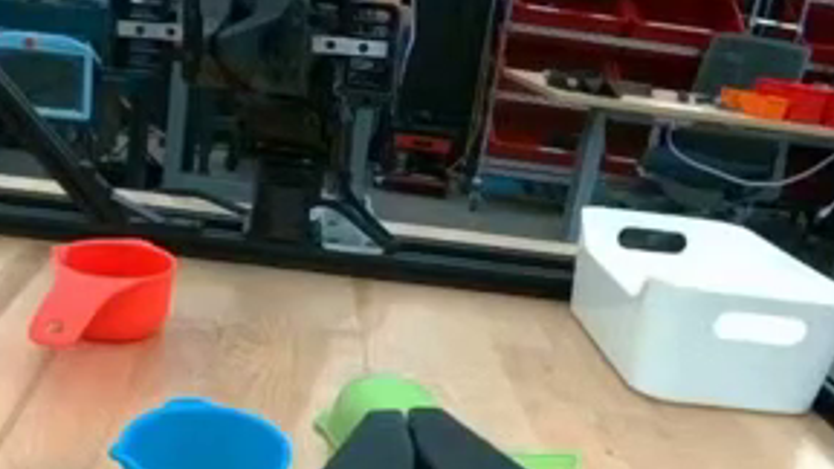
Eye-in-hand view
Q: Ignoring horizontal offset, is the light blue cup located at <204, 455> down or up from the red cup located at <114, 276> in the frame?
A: down
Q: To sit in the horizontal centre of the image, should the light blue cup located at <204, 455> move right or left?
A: right
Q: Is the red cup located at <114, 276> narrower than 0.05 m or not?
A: no
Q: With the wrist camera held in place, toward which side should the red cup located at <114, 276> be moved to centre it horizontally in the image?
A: right
